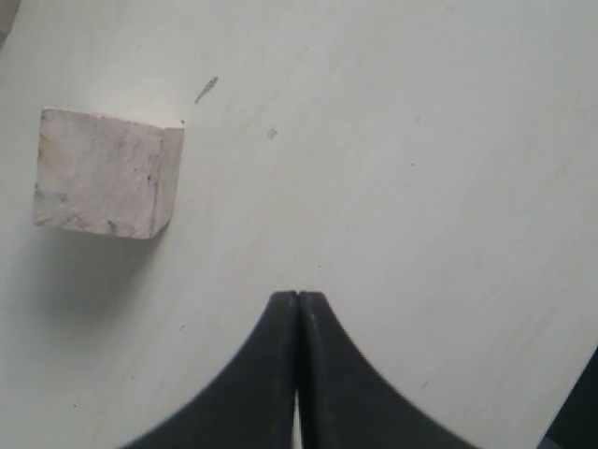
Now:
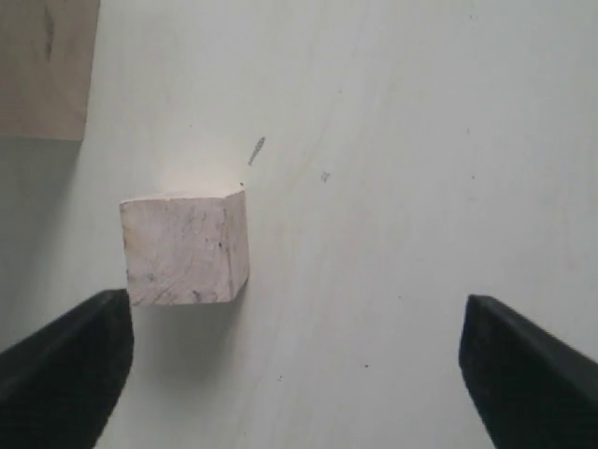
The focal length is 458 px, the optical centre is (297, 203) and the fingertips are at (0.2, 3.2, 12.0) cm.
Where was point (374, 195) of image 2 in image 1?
[316, 163]
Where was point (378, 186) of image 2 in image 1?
[322, 155]
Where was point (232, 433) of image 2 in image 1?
[119, 376]
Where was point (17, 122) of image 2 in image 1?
out of view
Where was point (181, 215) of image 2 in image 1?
[111, 137]
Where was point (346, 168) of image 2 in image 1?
[294, 130]
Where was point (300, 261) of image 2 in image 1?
[228, 213]
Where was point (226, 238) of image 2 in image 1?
[157, 172]
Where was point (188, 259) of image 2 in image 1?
[109, 186]
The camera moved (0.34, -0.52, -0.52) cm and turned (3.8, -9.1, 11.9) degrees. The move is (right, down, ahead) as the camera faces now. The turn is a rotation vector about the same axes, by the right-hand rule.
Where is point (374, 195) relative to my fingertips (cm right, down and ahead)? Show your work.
In image 1: (316, 163)
Lens distortion: small
With the camera's turn undone = (316, 163) rotated by (-3.8, 9.1, -11.9) degrees = (384, 182)
Parallax in y = 182 - 195 = -13 px
Pixels from centre = 182 - 203 = -21 px
Depth = (focal length · move down - pixels from centre · move ahead) / parallax = (458 · (-0.52) - (-21) · (-0.52)) / (-13) = (-238.16 - 10.92) / (-13) = -249.08 / (-13) = 19.2 cm
Right of the camera = (x - centre x) · depth / focal length = (374 - 297) · 19.2 / 458 = 3.2 cm
Down from the camera = (y - centre y) · depth / focal length = (195 - 203) · 19.2 / 458 = -0.3 cm
From the fingertips = (right, down, depth) - fingertips = (3.2, -0.3, 19.2) - (0.2, 3.2, 12.0) = (3.0, -3.5, 7.2) cm
Between the fingers? no
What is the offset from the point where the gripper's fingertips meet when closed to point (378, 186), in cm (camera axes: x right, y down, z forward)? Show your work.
In image 1: (322, 155)
Lens distortion: small
With the camera's turn undone = (322, 155) rotated by (-3.8, 9.1, -11.9) degrees = (388, 173)
Parallax in y = 173 - 186 = -13 px
Pixels from centre = 173 - 203 = -30 px
Depth = (focal length · move down - pixels from centre · move ahead) / parallax = (458 · (-0.52) - (-30) · (-0.52)) / (-13) = (-238.16 - 15.6) / (-13) = -253.76 / (-13) = 19.5 cm
Right of the camera = (x - centre x) · depth / focal length = (378 - 297) · 19.5 / 458 = 3.4 cm
Down from the camera = (y - centre y) · depth / focal length = (186 - 203) · 19.5 / 458 = -0.7 cm
From the fingertips = (right, down, depth) - fingertips = (3.4, -0.7, 19.5) - (0.2, 3.2, 12.0) = (3.2, -3.9, 7.5) cm
Between the fingers? no
